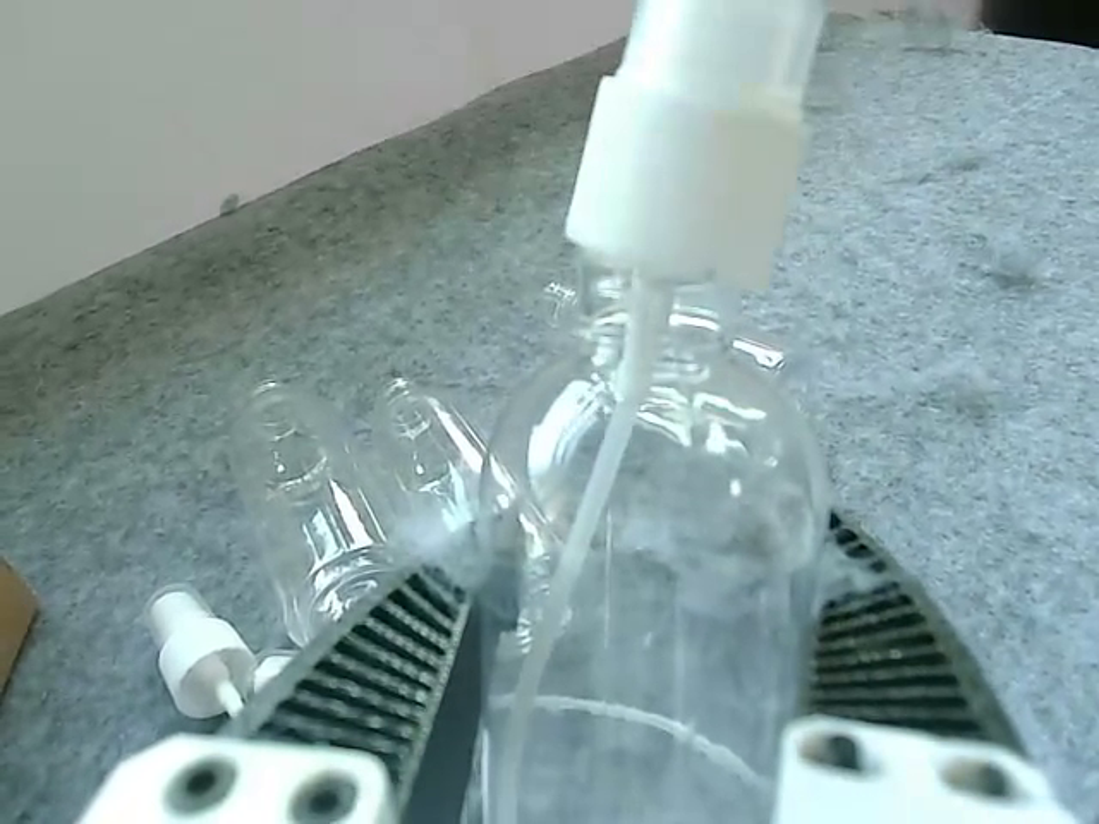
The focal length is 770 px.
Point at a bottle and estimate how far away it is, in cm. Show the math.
Pixel: (321, 510)
Opposite edges: (254, 524), (382, 478)
Apparent span = √((382 − 254)² + (524 − 478)²) = 136 px
True span ≈ 4.7 cm
Depth = focal length × true span ÷ apparent span = 770 × 4.7 ÷ 136 = 26.6 cm
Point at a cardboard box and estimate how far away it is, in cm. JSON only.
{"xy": [18, 599], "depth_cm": 24.6}
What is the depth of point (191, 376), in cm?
34.5
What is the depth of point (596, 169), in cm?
9.5
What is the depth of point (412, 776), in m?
0.080
